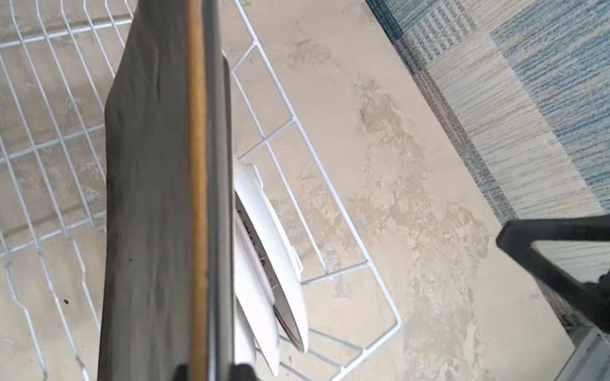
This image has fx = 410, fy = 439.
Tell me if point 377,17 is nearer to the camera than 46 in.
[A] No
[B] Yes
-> [B] Yes
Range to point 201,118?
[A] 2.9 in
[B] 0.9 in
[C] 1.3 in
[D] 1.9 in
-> [A] 2.9 in
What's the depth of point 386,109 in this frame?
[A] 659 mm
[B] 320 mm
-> [A] 659 mm
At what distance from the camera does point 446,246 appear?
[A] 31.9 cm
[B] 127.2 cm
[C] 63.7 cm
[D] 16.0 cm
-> [C] 63.7 cm
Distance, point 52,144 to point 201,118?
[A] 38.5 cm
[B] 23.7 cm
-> [A] 38.5 cm
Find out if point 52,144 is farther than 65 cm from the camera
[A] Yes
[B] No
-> [B] No
